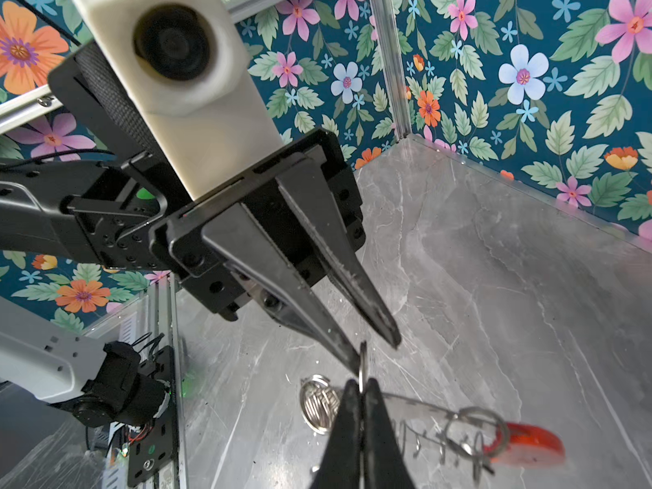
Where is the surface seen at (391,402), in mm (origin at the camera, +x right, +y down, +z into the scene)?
(89, 196, 362)

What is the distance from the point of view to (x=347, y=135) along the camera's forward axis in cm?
76.3

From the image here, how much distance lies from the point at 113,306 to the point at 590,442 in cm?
92.1

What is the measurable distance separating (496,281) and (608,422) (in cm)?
19.3

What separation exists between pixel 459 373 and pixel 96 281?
2.537 ft

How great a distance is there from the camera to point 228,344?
54.1 cm

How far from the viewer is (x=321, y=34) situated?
1.995 feet

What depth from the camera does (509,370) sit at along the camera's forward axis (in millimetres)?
332

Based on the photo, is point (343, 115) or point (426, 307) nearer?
point (426, 307)

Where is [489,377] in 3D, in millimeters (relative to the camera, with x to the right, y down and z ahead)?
(213, 161, 337)

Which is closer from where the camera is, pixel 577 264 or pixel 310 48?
pixel 577 264

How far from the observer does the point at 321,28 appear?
0.603 meters

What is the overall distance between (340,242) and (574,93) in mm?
489

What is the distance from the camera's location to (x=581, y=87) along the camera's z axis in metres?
0.350

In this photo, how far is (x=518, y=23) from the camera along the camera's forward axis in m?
0.382

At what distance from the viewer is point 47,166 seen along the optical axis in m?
0.223

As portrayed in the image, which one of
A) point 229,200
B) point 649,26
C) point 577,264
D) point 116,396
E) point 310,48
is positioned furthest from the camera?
point 310,48

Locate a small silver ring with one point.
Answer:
[363,360]
